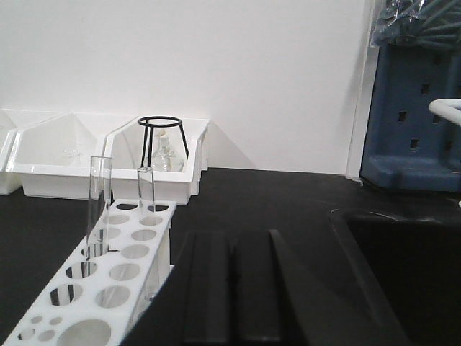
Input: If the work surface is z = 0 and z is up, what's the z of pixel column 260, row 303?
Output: 21.8 centimetres
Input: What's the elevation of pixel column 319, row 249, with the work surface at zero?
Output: 0.0 centimetres
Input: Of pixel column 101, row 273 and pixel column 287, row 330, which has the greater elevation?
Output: Pixel column 287, row 330
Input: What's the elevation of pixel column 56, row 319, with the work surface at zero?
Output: 9.7 centimetres
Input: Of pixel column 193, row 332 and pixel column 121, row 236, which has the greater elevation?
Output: Pixel column 193, row 332
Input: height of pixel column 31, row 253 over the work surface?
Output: 0.0 centimetres
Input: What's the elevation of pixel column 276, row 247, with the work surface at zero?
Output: 21.8 centimetres
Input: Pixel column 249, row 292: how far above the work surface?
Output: 21.8 centimetres
